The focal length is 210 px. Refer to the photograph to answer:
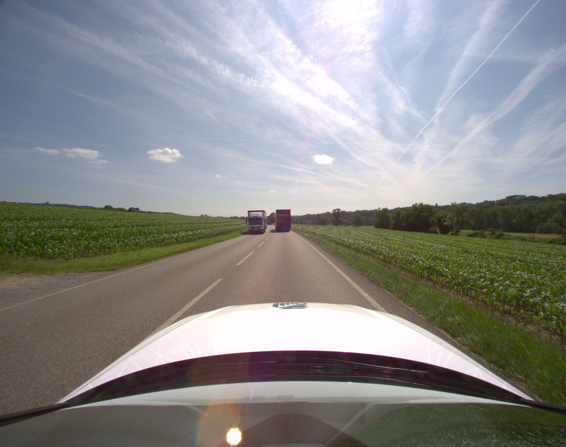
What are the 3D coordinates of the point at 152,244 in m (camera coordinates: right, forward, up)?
(-9.13, 14.38, -1.49)

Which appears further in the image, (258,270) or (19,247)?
(19,247)

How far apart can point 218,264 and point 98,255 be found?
7.00m

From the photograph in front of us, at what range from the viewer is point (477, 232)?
2877 inches

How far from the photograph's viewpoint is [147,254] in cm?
1057

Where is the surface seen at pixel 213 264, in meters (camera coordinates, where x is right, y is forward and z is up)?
(-2.83, 8.14, -1.61)

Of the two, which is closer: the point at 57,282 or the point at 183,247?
the point at 57,282

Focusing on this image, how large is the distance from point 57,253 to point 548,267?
74.7 ft

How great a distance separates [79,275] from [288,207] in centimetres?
3087

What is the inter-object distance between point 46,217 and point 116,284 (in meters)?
29.9

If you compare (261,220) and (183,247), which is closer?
(183,247)

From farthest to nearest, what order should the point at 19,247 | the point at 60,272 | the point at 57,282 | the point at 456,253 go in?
the point at 456,253, the point at 19,247, the point at 60,272, the point at 57,282

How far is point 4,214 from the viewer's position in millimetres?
21411

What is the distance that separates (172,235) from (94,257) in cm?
882

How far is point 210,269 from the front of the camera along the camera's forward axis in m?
7.30

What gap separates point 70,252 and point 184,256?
4876 mm

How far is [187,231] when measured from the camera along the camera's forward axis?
23497 mm

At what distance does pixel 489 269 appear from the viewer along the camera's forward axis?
9400 millimetres

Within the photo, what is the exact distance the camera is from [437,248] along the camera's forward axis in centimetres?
1823

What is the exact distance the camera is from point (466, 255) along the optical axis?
14689 mm

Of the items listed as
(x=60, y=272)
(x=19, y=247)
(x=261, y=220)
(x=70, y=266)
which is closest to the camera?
(x=60, y=272)

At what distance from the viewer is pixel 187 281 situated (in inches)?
228

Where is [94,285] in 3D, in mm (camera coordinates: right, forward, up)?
(-5074, 5597, -1647)
